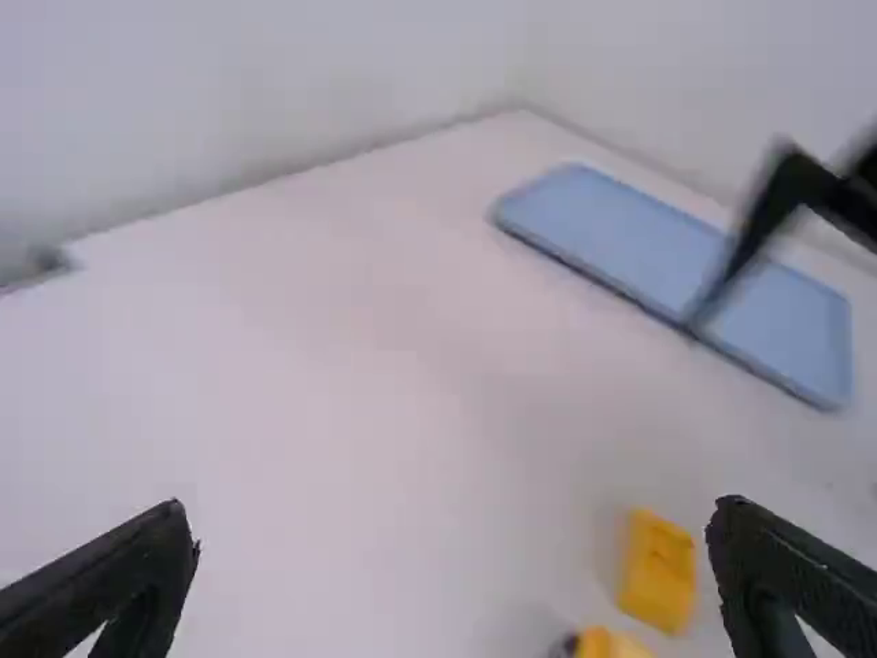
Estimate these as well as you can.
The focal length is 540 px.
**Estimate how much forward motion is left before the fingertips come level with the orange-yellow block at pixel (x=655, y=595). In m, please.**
approximately 0.112 meters

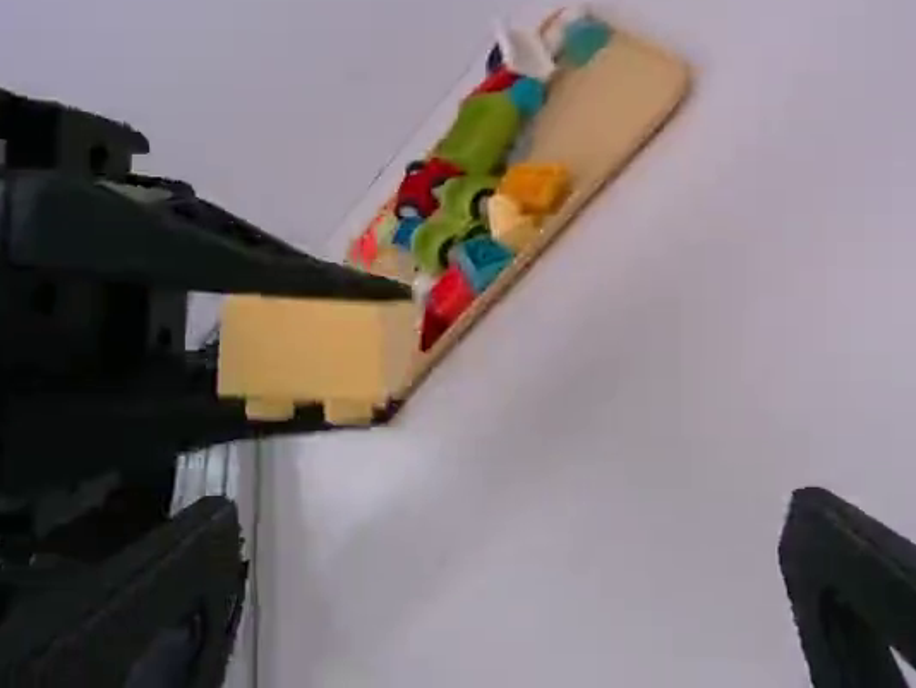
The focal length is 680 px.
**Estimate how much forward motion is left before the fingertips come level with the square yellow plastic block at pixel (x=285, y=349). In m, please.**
approximately 0.042 meters

